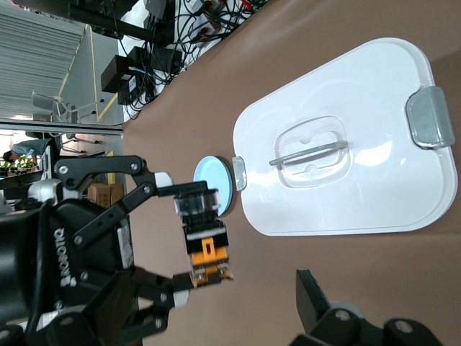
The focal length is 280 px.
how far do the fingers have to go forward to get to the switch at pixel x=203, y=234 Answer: 30 millimetres
